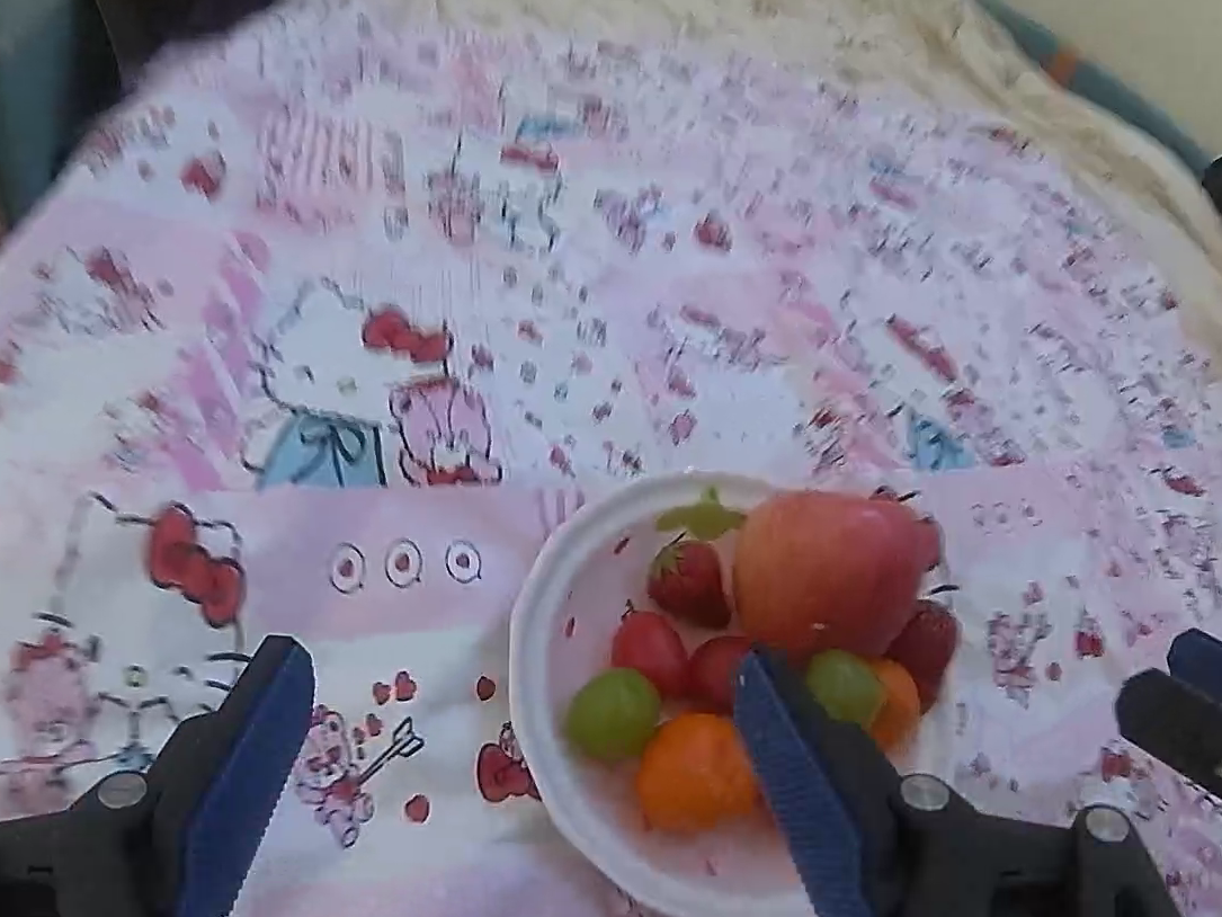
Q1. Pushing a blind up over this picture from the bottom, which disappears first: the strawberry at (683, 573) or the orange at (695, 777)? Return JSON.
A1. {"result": "the orange"}

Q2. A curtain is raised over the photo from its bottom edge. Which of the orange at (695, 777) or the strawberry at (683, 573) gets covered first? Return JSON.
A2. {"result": "the orange"}

